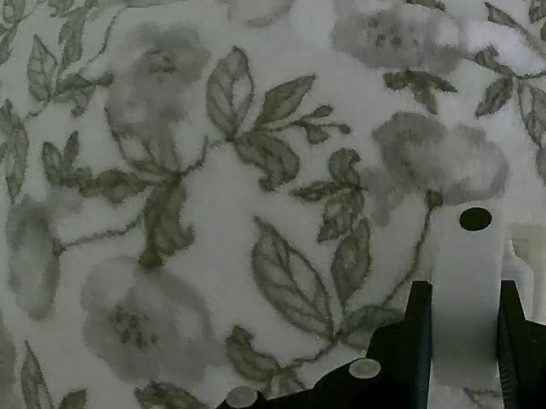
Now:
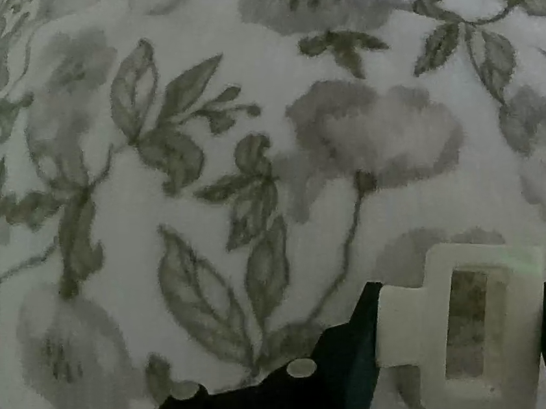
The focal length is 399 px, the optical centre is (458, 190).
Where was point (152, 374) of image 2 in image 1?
[234, 344]
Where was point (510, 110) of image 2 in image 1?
[545, 152]
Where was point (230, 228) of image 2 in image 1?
[321, 224]
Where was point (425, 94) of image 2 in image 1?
[482, 133]
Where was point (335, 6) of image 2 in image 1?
[413, 48]
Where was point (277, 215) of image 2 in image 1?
[363, 218]
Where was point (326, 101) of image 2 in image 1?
[406, 130]
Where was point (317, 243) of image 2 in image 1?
[395, 243]
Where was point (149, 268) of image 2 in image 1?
[242, 251]
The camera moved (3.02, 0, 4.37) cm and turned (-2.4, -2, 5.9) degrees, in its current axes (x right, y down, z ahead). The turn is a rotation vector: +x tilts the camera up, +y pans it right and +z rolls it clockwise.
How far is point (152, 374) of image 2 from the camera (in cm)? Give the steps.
Match in image 1: (234, 344)
Lens distortion: too large to triangulate
Estimated depth ≈ 10.4 cm
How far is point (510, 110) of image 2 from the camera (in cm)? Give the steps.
Match in image 1: (545, 152)
Lens distortion: small
Corrected for the turn = (545, 152) rotated by (2.4, 2, -5.9) degrees = (555, 125)
Disparity in x = 555 - 510 = 45 px
Pixels from centre = 555 - 458 = 97 px
Depth = (focal length * move right - pixels from centre * move ahead) / disparity = (399 * 3.02 - 97 * 4.37) / 45 = (1204.98 - 423.89) / 45 = 781.09 / 45 = 17.4 cm
